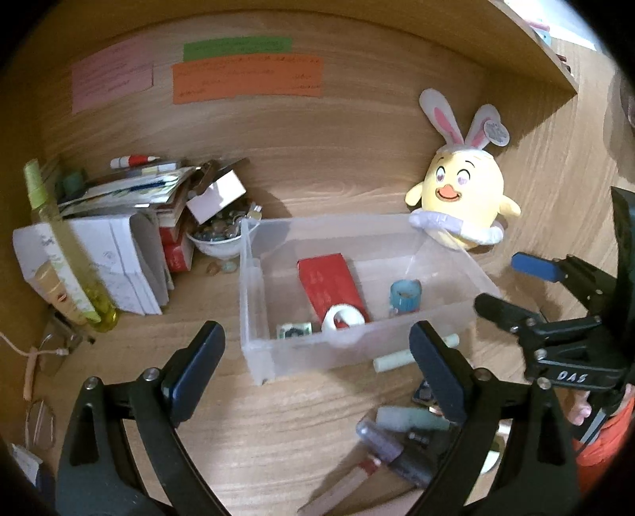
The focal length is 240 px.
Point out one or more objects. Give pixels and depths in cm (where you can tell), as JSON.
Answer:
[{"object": "matching back panel", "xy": [337, 131], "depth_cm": 33.5}, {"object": "shelf", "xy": [528, 47]}]

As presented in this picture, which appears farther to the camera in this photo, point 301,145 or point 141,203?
point 301,145

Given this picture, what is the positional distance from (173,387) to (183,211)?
0.269m

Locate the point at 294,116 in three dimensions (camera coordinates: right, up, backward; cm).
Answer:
(-3.3, 19.9, -30.3)

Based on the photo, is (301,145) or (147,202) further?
(301,145)

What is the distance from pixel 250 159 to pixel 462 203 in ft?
1.060

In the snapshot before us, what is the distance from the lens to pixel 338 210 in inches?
16.71

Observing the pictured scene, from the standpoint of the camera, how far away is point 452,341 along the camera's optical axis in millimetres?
230

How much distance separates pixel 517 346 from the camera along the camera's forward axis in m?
0.231

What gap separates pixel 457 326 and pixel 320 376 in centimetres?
16.0

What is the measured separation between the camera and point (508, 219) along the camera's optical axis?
340 millimetres

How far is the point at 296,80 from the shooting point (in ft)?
0.885

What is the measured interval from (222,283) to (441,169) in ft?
1.214

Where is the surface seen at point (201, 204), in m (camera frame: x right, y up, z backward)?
(-0.141, 0.064, -0.269)

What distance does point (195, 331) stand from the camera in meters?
0.236

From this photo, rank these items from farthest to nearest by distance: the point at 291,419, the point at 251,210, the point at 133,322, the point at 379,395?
the point at 251,210, the point at 133,322, the point at 379,395, the point at 291,419

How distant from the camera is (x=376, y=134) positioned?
35.2cm

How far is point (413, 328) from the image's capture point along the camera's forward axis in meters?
0.103
